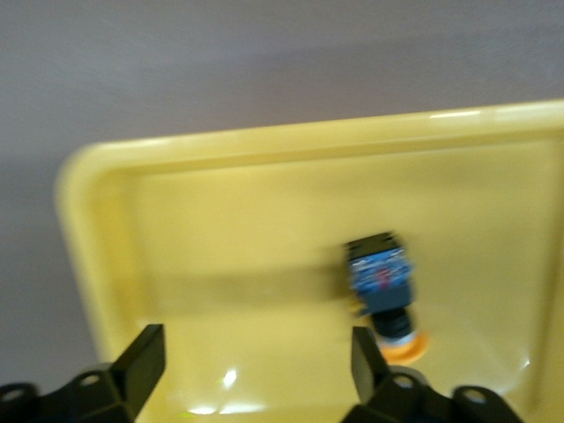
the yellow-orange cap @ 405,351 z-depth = 21cm
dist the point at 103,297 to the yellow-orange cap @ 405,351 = 19cm
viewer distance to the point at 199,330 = 25cm
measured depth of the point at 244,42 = 19cm
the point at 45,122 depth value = 21cm
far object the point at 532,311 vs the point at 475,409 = The point at 532,311
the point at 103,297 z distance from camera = 21cm
